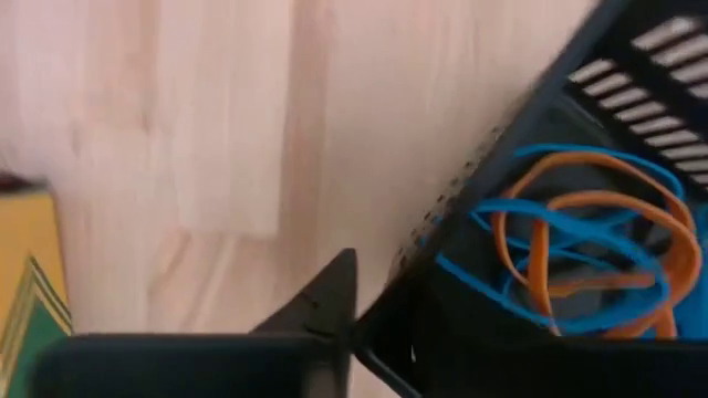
**Question:** Give an estimate of the distance between the spot at pixel (669, 320) and the spot at pixel (394, 221). [inches] Roughly is fine.
**Answer:** Looks like 4 in.

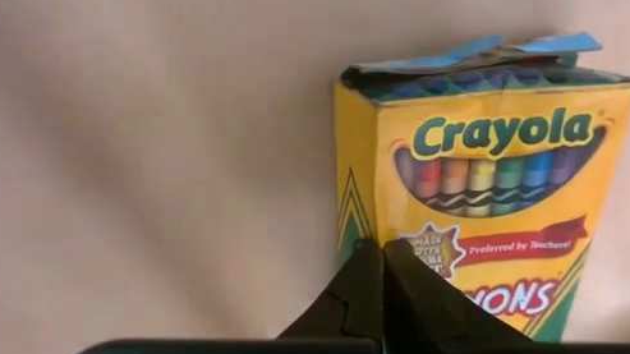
**Question:** Give an estimate of the distance between the spot at pixel (514, 122) and the spot at pixel (231, 159). [inches] Roughly is fine.
**Answer:** Looks like 3 in.

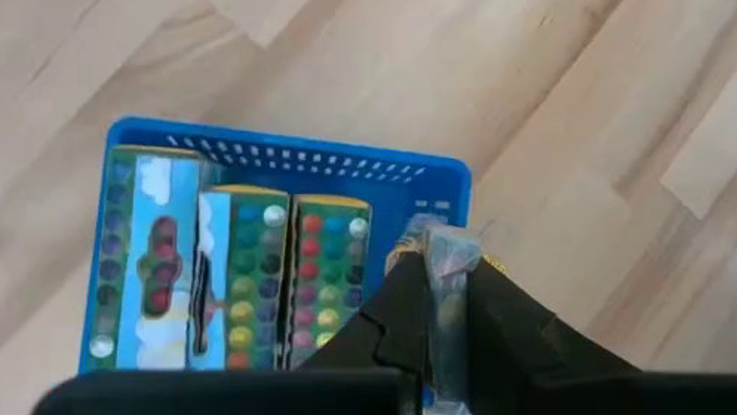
**Question:** Give an estimate of the distance between the spot at pixel (30, 354) and the spot at pixel (436, 316). [inches] Roughly is fine.
**Answer:** Looks like 10 in.

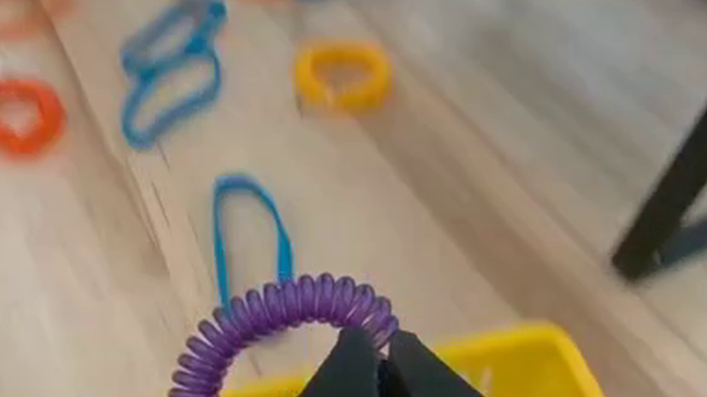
**Question:** Give an estimate of the distance between the spot at pixel (563, 242) and the spot at pixel (377, 344). [inches] Roughly is fine.
**Answer:** Looks like 7 in.

